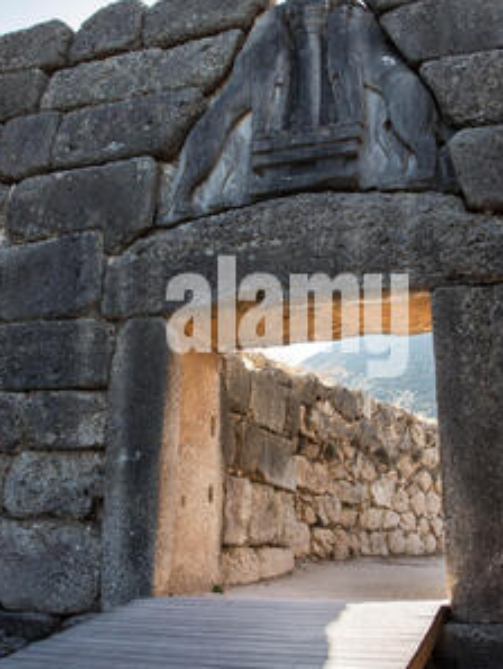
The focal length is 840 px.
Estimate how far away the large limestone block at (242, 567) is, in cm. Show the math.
Opposite edges: (240, 546), (240, 586)
True size: about 25.1 cm
Size in pixels = 586 - 546 = 40 px
Depth = focal length * true size / size in pixels = 840 * 25.1 / 40 = 527.1 cm
